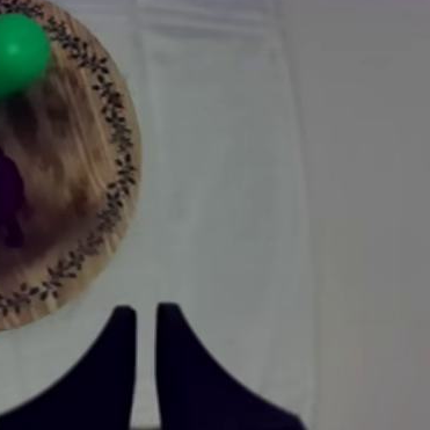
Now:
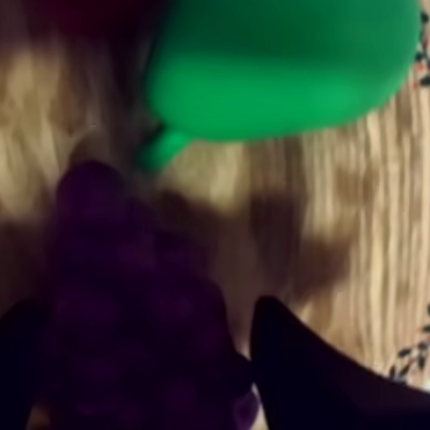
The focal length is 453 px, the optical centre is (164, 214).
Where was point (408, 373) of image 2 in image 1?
[120, 197]
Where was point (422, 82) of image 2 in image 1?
[80, 66]
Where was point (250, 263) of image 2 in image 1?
[19, 150]
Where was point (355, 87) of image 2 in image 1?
[24, 68]
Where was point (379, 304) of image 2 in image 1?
[86, 162]
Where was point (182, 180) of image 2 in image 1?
out of view
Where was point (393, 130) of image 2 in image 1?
[70, 88]
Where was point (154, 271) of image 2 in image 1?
out of view
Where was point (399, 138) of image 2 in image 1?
[74, 90]
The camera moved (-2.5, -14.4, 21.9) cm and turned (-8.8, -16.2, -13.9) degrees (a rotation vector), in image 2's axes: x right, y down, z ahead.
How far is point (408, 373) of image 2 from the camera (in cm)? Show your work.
Same point in image 1: (120, 197)
Lens distortion: too large to triangulate
Depth: about 17.3 cm
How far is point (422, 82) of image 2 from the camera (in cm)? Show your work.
Same point in image 1: (80, 66)
Lens distortion: too large to triangulate
Depth: about 14.5 cm
